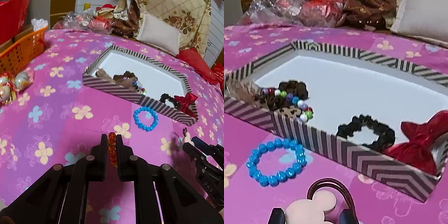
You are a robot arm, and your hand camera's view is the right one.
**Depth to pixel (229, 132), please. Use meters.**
0.260 m

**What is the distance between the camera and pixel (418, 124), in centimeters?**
25.7 cm

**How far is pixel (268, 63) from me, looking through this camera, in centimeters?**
39.2 cm

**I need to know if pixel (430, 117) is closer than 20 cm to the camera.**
no

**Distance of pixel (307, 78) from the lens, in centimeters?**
37.0 cm

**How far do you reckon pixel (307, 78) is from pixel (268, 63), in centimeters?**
8.9 cm

